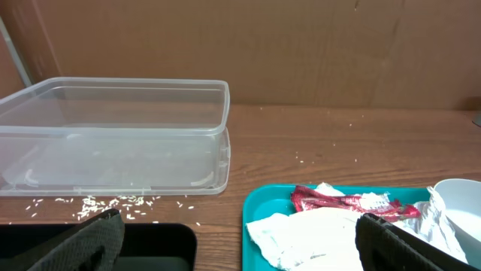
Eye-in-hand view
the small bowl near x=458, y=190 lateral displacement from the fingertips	Right: 10.9 inches
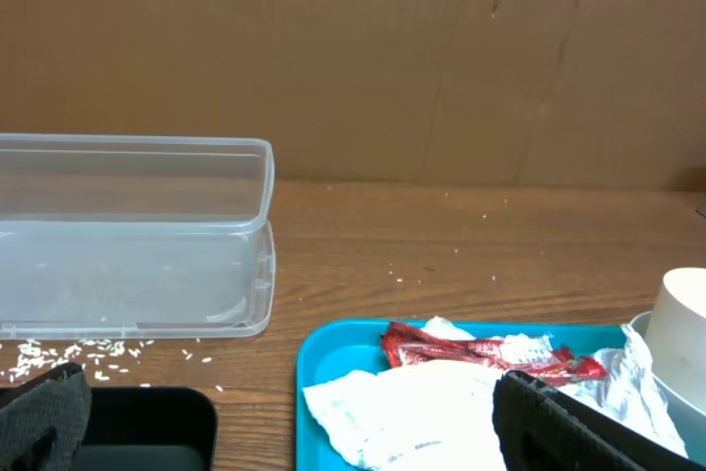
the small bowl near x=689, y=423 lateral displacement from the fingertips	Right: 8.8 inches
